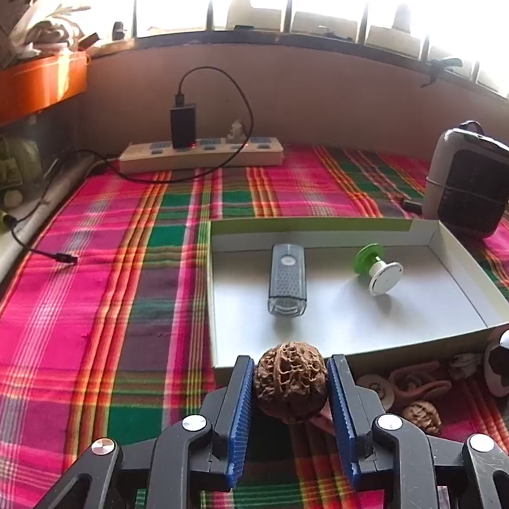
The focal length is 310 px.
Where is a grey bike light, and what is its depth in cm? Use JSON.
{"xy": [287, 279], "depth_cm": 22.4}
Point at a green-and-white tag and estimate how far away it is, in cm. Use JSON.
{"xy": [377, 268], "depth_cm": 24.4}
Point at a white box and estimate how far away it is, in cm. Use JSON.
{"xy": [365, 324], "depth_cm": 22.8}
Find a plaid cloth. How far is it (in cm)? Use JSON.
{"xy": [116, 345], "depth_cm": 19.0}
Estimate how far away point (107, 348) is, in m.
0.187
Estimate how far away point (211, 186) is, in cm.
37.8
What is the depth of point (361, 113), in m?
0.514
